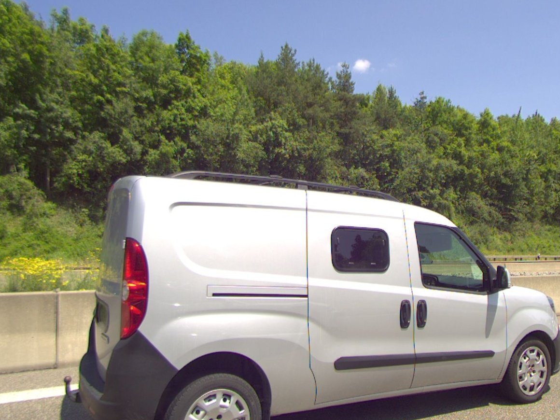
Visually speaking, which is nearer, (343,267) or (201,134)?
(343,267)

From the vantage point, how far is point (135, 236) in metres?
2.91

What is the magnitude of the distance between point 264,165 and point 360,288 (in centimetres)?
3776

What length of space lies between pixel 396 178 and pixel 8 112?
3114 centimetres

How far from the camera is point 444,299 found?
12.5 feet

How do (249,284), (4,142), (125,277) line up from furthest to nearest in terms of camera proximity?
1. (4,142)
2. (249,284)
3. (125,277)

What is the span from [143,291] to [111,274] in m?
0.20

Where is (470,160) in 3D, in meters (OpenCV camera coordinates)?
(20.17, -5.04, 48.94)

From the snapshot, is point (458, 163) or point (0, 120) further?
point (458, 163)

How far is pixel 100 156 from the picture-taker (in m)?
34.5

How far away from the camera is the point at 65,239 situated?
2.75 metres

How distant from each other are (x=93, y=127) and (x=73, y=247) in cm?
3470

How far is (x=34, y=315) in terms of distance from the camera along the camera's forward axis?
5607 millimetres

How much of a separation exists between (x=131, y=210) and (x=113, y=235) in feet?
0.57

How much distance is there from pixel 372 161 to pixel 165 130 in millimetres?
19754

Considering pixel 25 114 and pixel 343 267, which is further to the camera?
pixel 25 114

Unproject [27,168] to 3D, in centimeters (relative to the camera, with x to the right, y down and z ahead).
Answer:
(-1847, -283, 3699)

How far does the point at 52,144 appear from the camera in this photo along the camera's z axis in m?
36.7

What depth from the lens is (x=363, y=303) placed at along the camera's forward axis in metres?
3.42

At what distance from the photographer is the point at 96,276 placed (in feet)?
9.08

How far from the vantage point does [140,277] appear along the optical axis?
2.84m

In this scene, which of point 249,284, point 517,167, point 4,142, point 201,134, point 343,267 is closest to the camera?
point 249,284

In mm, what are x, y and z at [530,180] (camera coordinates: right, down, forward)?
(28959, -3295, 52955)
